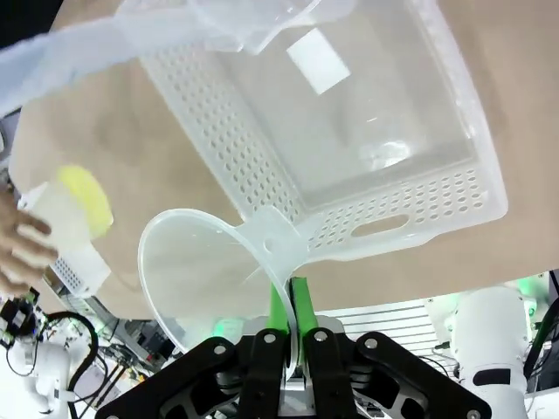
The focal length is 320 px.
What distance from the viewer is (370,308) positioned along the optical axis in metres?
0.599

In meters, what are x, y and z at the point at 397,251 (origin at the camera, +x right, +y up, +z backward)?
(0.129, -0.043, -0.334)

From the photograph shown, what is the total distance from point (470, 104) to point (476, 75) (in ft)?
0.232

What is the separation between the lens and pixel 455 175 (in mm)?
250

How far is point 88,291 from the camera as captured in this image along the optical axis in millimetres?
657

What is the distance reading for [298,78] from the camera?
27.1 centimetres

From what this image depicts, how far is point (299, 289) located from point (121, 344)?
6.407 feet

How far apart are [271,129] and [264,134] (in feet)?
0.034

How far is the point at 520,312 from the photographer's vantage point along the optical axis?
15.57 inches

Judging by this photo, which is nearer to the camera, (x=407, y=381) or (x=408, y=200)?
(x=407, y=381)

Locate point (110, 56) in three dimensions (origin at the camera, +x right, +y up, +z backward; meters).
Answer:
(-0.104, 0.095, -0.155)

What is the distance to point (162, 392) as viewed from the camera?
80 mm

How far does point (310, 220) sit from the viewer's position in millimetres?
337

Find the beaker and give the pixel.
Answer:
(249,23)

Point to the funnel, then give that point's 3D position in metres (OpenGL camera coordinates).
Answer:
[204,267], at (-0.045, -0.032, -0.182)

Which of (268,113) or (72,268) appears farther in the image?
(72,268)

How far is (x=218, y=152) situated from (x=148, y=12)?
0.137 meters

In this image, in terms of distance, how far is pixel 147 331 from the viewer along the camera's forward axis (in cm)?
185.5
